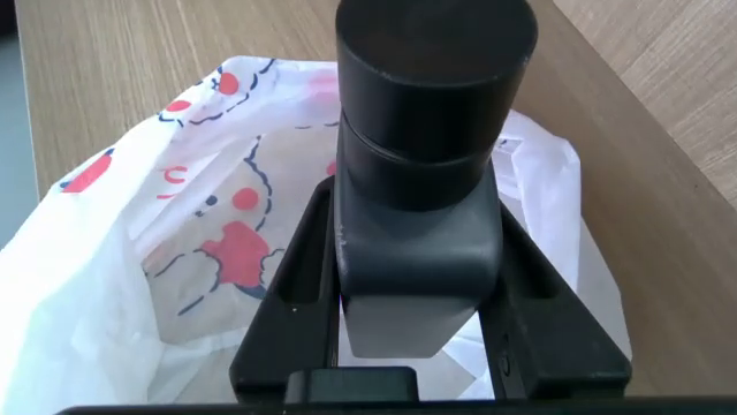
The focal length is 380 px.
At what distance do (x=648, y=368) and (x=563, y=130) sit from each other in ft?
0.61

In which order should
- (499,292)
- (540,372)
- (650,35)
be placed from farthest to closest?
(650,35) > (499,292) > (540,372)

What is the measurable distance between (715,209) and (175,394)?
0.41 m

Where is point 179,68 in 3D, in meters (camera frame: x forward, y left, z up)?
(0.320, 0.162, 0.118)

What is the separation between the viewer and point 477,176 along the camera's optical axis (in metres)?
0.08

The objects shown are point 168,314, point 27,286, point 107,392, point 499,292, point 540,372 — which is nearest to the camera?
point 540,372

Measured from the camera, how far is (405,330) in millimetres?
112

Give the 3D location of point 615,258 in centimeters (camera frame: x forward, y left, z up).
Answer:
(27.6, -18.2, -3.8)

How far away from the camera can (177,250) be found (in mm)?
248

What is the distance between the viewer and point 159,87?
31.0 cm

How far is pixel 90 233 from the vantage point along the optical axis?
14.5 cm

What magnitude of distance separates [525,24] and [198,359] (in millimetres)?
241

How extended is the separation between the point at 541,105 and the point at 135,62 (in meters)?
0.35

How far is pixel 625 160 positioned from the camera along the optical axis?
1.014ft

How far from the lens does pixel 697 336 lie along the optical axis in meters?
0.26

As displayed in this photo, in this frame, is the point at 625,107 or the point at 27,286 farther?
the point at 625,107

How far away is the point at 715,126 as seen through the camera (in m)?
0.28

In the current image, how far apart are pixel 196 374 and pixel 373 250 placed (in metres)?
0.20

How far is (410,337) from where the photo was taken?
0.392 ft

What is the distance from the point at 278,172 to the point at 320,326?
21.1cm

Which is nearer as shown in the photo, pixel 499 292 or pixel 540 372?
pixel 540 372

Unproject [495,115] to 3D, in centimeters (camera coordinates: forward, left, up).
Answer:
(6.4, -2.2, 1.5)

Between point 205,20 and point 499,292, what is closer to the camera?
point 499,292
